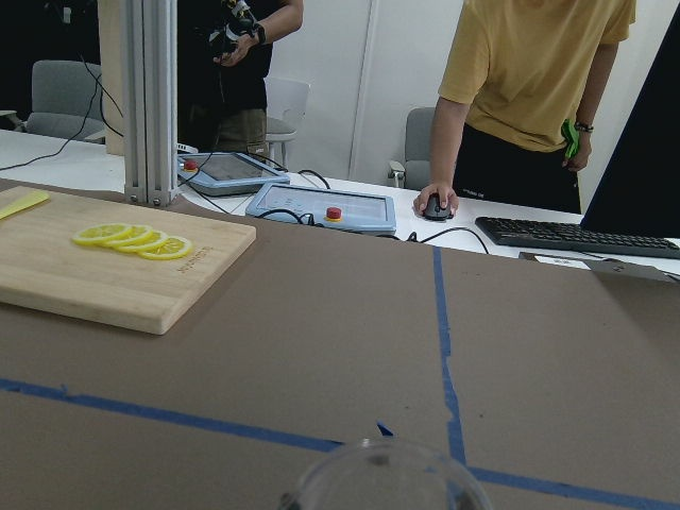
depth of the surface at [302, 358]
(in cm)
Approximately 40.2 cm.
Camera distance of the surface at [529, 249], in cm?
About 101.9 cm from the camera.
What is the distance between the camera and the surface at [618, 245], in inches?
It's roughly 41.3 in from the lens.
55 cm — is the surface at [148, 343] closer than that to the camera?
yes
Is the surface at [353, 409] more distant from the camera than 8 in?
yes
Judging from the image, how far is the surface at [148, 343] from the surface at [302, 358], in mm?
Around 124 mm, point to point.
